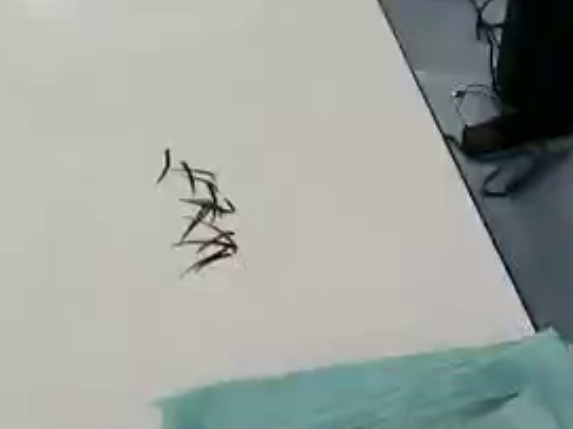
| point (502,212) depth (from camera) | 126 centimeters |
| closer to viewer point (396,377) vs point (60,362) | Point (396,377) |
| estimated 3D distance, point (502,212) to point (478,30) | 71 centimeters |
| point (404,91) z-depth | 40 centimeters |
